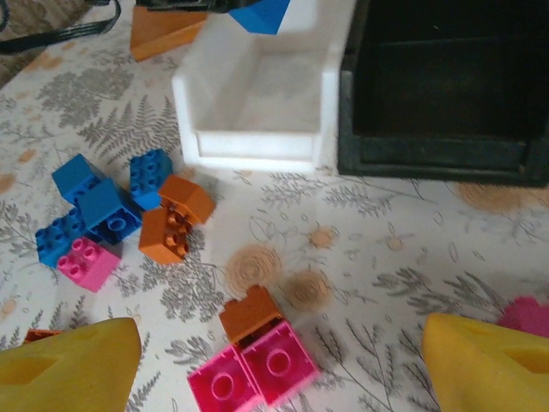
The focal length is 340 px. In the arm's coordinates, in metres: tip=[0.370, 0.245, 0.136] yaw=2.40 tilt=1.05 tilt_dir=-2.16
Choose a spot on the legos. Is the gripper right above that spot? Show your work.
Legos: at (250, 373)
Where the gripper would land: (333, 382)
Gap right in the image ≈ -0.041 m
Gap up in the image ≈ 0.003 m
Image right, in the arm's axes = (cos(yaw), sin(yaw)) = (cos(2.40), sin(2.40)) = (-0.737, 0.675)
Image up, in the arm's axes = (-sin(yaw), cos(yaw)) = (-0.675, -0.737)
Move = gap right × image right + gap up × image up = -0.041 × (-0.737, 0.675) + 0.003 × (-0.675, -0.737) = (0.028, -0.030) m
New position = tip + move = (0.370, 0.245) + (0.028, -0.030) = (0.398, 0.215) m
Length of the move = √(0.028² + (-0.030)²) = 0.041 m
Lined up (within 0.02 m)? 0.041 ≥ 0.02, so no
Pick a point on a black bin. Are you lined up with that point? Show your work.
Black bin: at (437, 77)
Where the gripper would land: (333, 382)
Gap right in the image ≈ 0.112 m
Gap up in the image ≈ 0.221 m
Image right, in the arm's axes = (cos(yaw), sin(yaw)) = (cos(2.40), sin(2.40)) = (-0.737, 0.675)
Image up, in the arm's axes = (-sin(yaw), cos(yaw)) = (-0.675, -0.737)
Move = gap right × image right + gap up × image up = 0.112 × (-0.737, 0.675) + 0.221 × (-0.675, -0.737) = (-0.232, -0.087) m
New position = tip + move = (0.370, 0.245) + (-0.232, -0.087) = (0.138, 0.158) m
Length of the move = √((-0.232)² + (-0.087)²) = 0.248 m
Lined up (within 0.02 m)? 0.248 ≥ 0.02, so no
